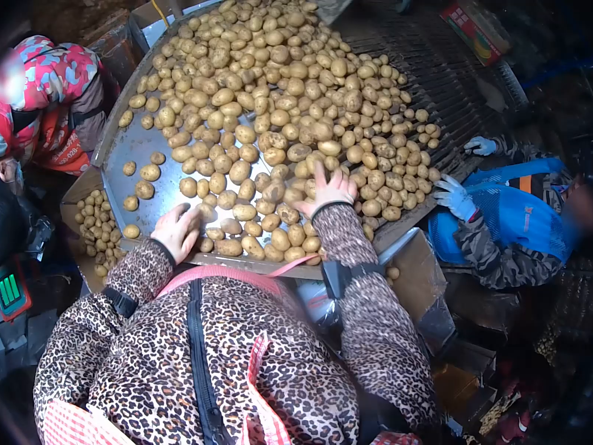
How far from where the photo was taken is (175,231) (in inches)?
15.34

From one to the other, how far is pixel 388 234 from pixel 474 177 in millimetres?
431

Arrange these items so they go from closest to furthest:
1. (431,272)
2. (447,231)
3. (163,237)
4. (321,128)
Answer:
(163,237) < (321,128) < (431,272) < (447,231)

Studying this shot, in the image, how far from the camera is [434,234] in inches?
29.01

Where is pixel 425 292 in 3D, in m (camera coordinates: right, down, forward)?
(0.416, 0.224, 0.627)

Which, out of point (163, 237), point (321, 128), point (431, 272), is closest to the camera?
point (163, 237)

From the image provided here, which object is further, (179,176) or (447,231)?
(447,231)

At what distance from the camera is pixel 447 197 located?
51.9 centimetres

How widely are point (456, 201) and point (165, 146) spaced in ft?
2.569

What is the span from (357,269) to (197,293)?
0.262 metres

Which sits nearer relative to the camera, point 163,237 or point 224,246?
point 163,237

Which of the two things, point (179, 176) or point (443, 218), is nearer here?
point (179, 176)

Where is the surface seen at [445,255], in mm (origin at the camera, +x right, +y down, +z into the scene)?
(559, 124, 721)

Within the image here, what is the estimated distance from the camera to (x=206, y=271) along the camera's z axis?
0.399 meters

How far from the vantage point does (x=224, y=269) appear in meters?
0.426

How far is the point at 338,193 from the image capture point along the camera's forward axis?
47.8 centimetres

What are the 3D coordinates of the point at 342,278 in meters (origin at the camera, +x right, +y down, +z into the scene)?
(0.079, 0.096, 0.377)

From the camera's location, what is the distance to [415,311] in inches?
24.79

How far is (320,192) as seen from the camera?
0.480m

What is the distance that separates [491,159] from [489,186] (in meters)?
0.235

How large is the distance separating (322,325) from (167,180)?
522 mm

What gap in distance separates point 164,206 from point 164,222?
12.1 cm

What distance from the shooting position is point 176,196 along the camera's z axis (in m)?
0.509
